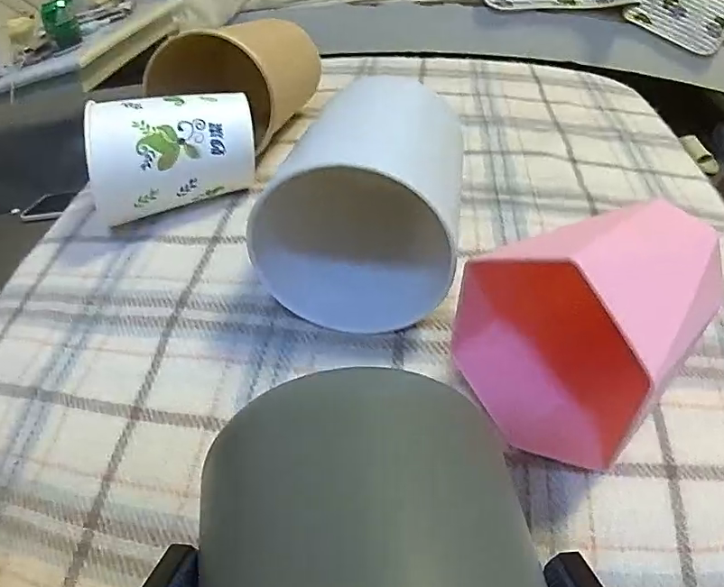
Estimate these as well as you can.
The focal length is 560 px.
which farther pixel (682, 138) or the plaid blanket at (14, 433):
pixel (682, 138)
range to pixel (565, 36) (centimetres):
122.7
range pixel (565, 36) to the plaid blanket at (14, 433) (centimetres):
141.2
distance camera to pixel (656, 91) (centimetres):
152.8
